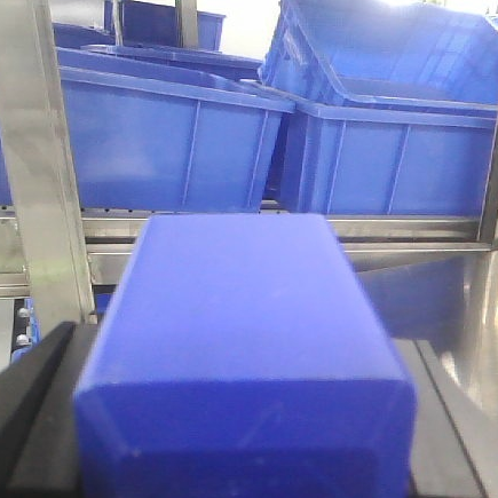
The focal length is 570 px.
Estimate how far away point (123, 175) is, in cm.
72.5
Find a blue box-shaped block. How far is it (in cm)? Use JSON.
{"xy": [245, 388], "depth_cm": 6.7}
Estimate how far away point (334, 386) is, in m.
0.066
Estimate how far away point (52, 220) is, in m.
0.596
